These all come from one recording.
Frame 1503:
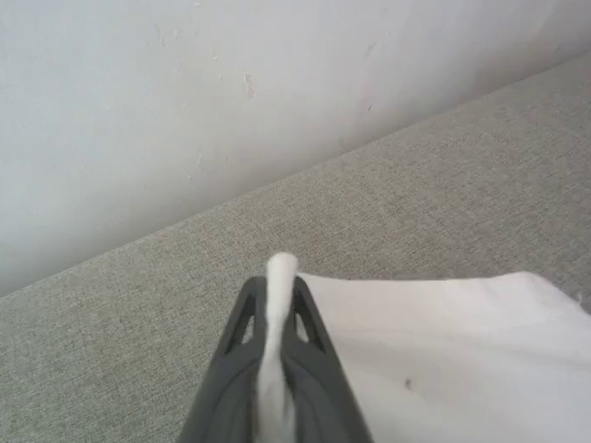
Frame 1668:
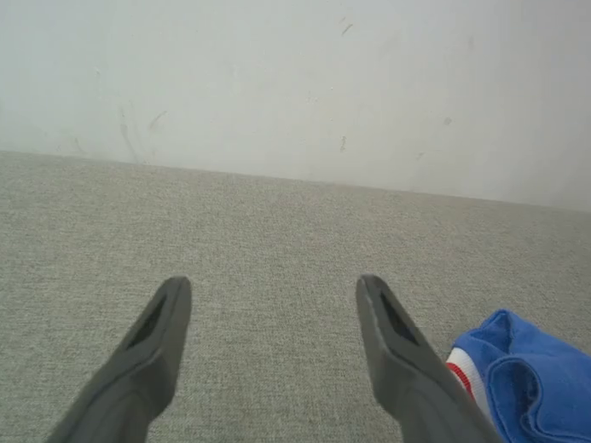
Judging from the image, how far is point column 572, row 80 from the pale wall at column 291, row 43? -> Best guess: 35.7 cm.
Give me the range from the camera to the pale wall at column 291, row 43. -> Roughly 47.6 cm.
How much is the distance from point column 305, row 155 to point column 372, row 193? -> About 18.2 cm, straight-line.
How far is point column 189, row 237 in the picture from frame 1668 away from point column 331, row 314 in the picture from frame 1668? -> Somewhere around 10.9 cm.
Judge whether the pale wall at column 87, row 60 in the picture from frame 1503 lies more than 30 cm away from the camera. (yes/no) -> no
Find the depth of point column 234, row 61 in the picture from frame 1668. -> 48.1 cm or so.
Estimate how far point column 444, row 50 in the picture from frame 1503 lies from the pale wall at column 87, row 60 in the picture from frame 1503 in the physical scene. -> About 28.2 cm.
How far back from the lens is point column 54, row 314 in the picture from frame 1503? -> 20.4 cm or so.
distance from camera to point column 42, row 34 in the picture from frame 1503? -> Maybe 22.4 cm.
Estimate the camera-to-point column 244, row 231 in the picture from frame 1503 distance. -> The camera is 23.3 cm from point column 244, row 231 in the picture from frame 1503.
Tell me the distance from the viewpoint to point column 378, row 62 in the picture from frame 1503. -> I'd say 34.3 cm.
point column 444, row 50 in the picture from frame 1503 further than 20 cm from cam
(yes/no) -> yes
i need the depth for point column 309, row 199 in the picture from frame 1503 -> 24.7 cm.
